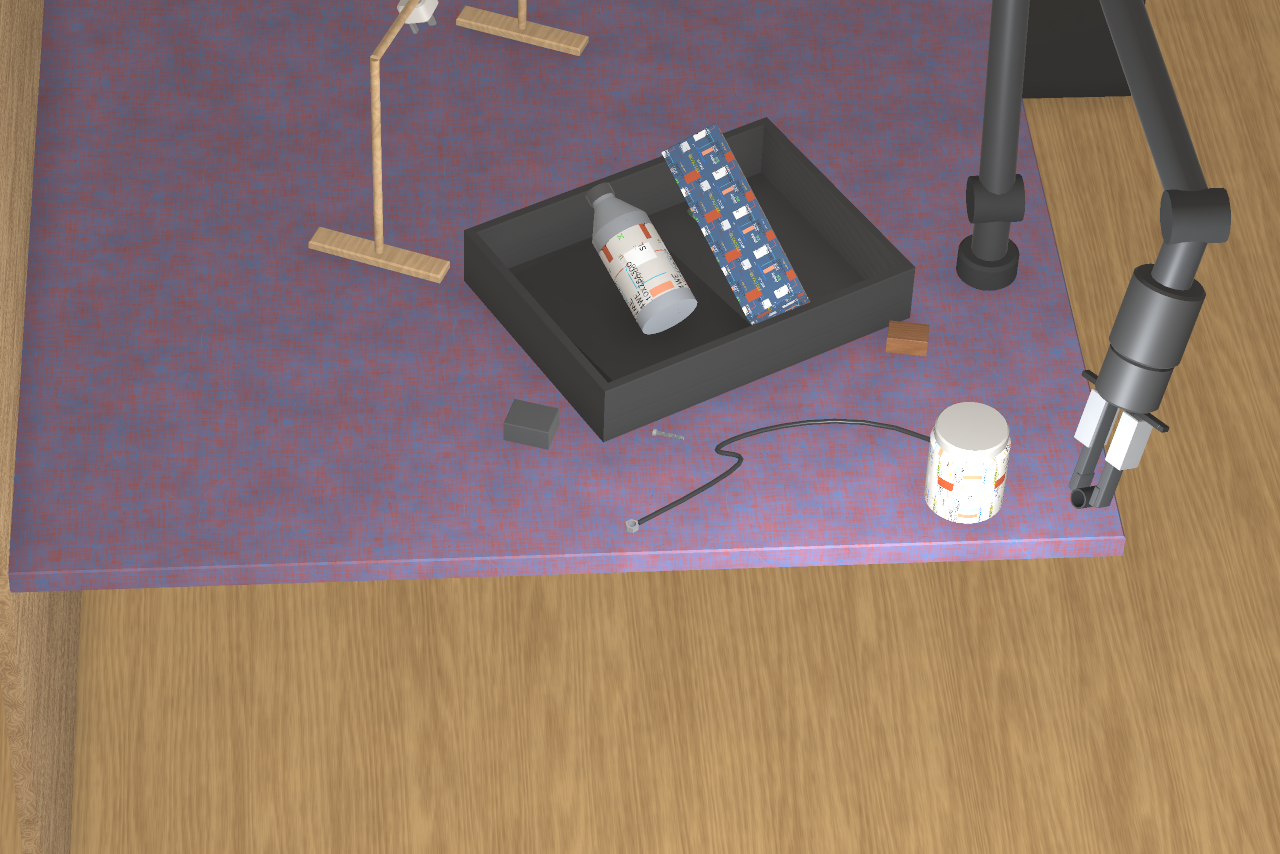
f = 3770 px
Query: What distance is the spot at pixel column 527, row 303 from the camera at?
A: 13.4 ft
B: 6.6 ft
Result: A
Query: What distance is the bottle seen at column 639, row 262 from the camera at?
A: 4.1 ft
B: 24.3 ft
C: 7.4 ft
D: 13.4 ft
Result: D
Query: What distance is the block seen at column 907, row 338 from the camera at?
A: 22.7 ft
B: 38.1 ft
C: 13.6 ft
Result: C
Query: What distance is the spot at pixel column 610, row 179 from the camera at?
A: 13.9 ft
B: 23.9 ft
Result: A
Query: What distance is the spot at pixel column 623, row 186 from the camera at?
A: 9.0 ft
B: 13.9 ft
Result: B
Query: What distance is the spot at pixel column 629, row 536 from the camera at?
A: 8.0 ft
B: 12.9 ft
C: 20.8 ft
Result: B
Query: Length of the straight line joining the bottle seen at column 639, row 262 and the block seen at column 907, row 338?
A: 0.5 ft
B: 0.3 ft
C: 1.0 ft
Result: C
Query: What distance separates the spot at pixel column 766, row 86 from the camera?
A: 14.7 ft
B: 8.3 ft
Result: A
